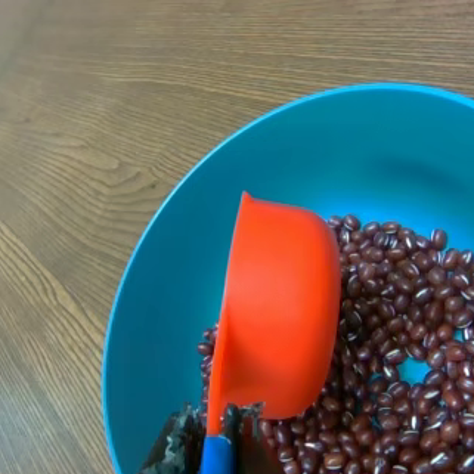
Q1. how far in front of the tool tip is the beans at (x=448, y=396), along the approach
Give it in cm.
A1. 5.9 centimeters.

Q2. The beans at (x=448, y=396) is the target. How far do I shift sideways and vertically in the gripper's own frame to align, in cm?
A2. Right: 7.6 centimeters, down: 3.9 centimeters.

